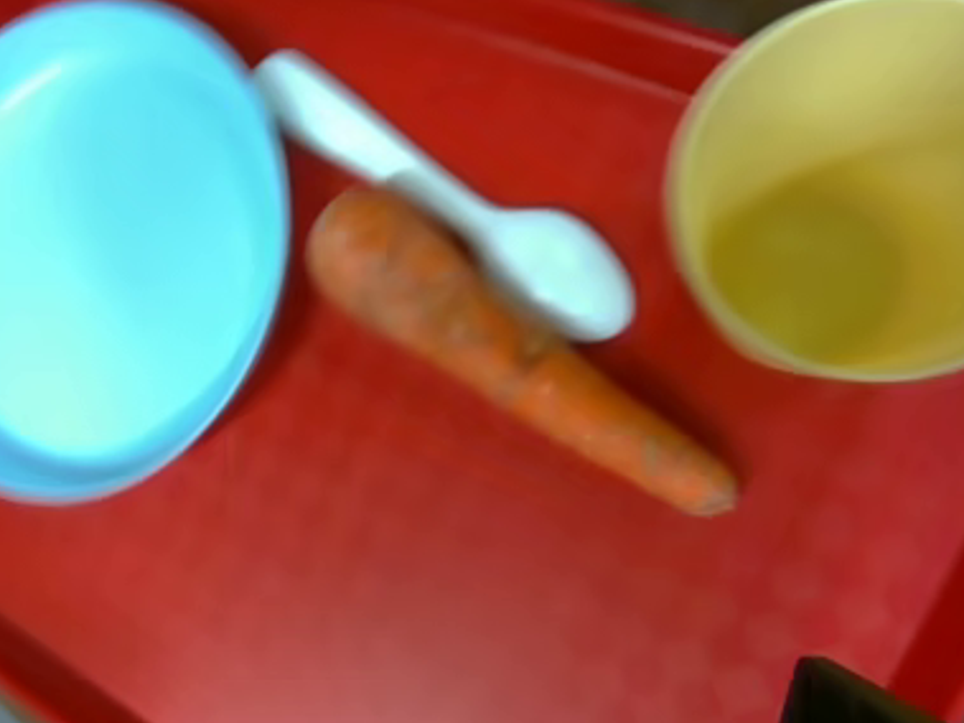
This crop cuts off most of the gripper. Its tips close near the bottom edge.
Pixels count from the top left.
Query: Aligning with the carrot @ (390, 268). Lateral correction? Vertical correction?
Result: right 0.1 centimeters, then up 0.3 centimeters
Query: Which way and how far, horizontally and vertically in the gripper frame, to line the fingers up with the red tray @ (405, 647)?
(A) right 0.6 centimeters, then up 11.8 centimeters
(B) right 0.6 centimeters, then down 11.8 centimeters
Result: B
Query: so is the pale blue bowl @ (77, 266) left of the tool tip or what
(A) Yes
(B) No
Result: A
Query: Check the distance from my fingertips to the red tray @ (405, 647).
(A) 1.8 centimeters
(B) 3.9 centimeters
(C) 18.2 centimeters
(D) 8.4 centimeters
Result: C
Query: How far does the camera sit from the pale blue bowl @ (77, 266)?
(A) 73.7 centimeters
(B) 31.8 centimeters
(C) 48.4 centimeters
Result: B
